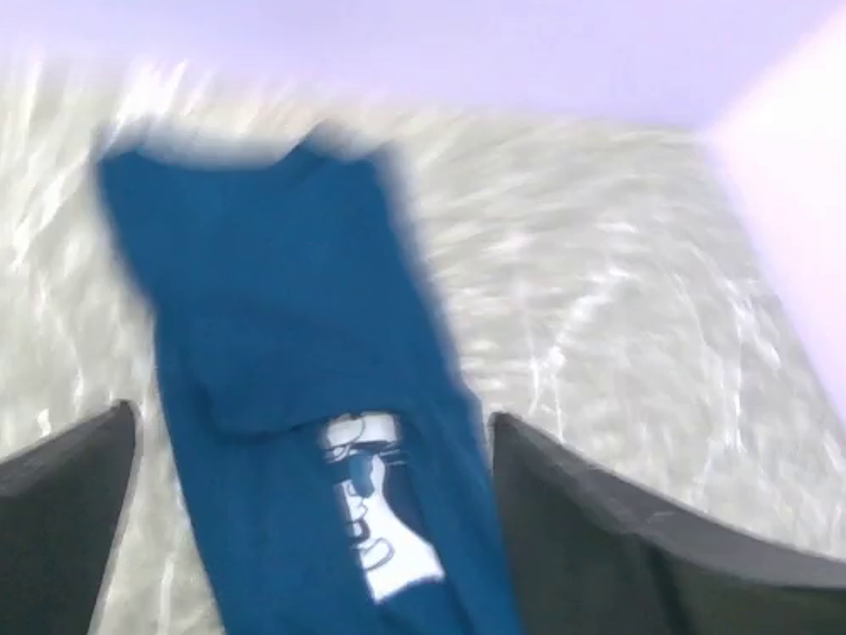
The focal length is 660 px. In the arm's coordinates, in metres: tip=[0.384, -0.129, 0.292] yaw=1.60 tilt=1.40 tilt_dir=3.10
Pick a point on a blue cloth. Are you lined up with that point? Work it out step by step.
Blue cloth: at (323, 416)
Going straight down, the gripper lands at: (144, 590)
Offset right in the image: about 0.099 m
Offset up in the image: about 0.117 m
Image right, in the arm's axes = (cos(yaw), sin(yaw)) = (cos(1.60), sin(1.60)) = (-0.029, 1.000)
Image up, in the arm's axes = (-sin(yaw), cos(yaw)) = (-1.000, -0.029)
Move = offset right * image right + offset up * image up = 0.099 * (-0.029, 1.000) + 0.117 * (-1.000, -0.029) = (-0.120, 0.096) m
Target = tip + move = (0.384, -0.129) + (-0.120, 0.096) = (0.264, -0.033) m
Distance to move = sqrt((-0.120)^2 + 0.096^2) = 0.154 m
Lined up (within 0.02 m)? 0.154 >= 0.02, so no
